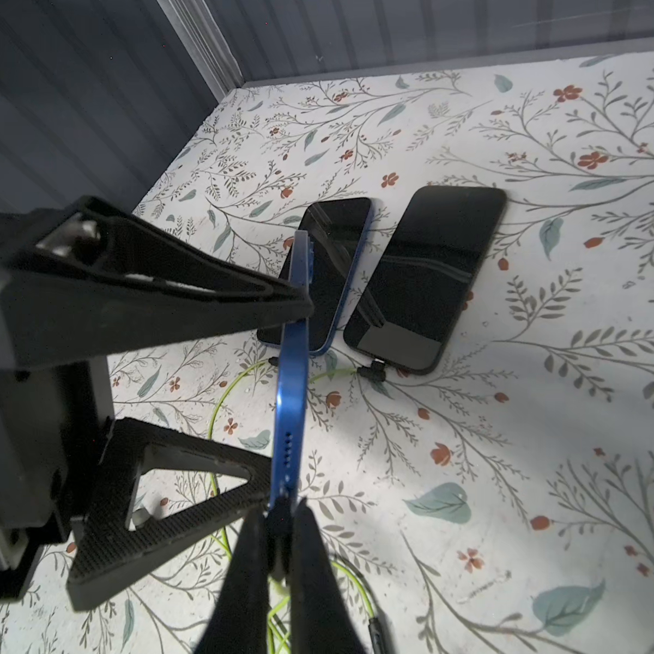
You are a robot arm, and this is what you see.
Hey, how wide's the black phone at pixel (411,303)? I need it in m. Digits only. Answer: 0.071
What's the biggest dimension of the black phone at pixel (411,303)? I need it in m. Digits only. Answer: 0.148
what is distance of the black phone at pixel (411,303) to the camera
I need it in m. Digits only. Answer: 0.265
